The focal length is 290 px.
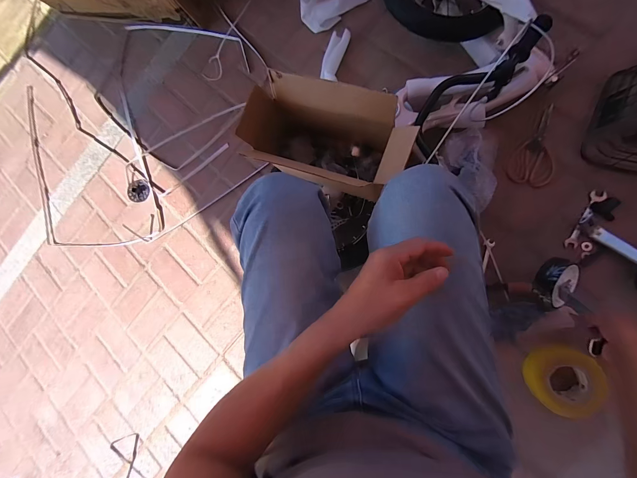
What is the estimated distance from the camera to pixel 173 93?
0.976 metres

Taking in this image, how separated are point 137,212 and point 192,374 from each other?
55.7 cm

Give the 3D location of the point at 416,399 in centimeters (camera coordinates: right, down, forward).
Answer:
(12.1, 19.9, 36.0)

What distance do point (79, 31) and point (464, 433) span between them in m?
1.648

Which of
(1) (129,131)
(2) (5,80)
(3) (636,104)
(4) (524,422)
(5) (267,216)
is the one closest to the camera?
(5) (267,216)

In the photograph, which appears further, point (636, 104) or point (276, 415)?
point (636, 104)

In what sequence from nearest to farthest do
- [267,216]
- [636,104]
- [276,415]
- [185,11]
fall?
[276,415], [267,216], [636,104], [185,11]

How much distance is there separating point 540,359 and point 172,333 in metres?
1.012

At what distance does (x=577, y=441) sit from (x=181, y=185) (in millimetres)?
1260

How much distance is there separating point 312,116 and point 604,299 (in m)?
0.796

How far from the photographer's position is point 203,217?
93.2cm

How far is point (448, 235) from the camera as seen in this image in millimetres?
345

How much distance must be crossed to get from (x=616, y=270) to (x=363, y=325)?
0.757m

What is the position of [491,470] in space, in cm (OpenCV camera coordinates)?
(20.8, 27.8, 34.9)

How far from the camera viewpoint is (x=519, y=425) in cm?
70.8

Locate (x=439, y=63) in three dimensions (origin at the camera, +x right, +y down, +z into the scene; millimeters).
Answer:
(322, -467, 774)

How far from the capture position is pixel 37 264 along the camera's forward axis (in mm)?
1046

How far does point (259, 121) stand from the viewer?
0.565 metres

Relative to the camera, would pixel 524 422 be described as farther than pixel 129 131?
No

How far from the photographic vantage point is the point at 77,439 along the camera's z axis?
994 millimetres

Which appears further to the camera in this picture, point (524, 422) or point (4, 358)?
point (4, 358)

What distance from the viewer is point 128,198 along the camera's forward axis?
3.237 feet

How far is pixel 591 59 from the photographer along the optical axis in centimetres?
70.3
